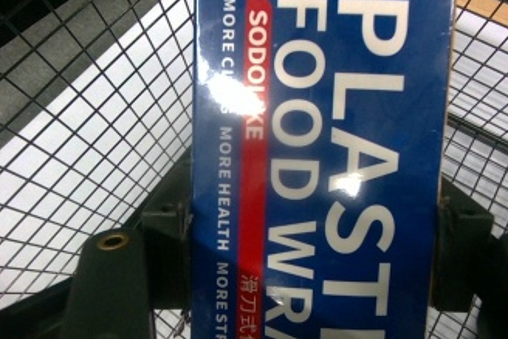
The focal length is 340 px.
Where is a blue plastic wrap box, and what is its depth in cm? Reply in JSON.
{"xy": [324, 158], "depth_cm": 6.2}
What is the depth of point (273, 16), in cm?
6.0
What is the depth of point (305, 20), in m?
0.060
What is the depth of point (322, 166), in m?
0.062
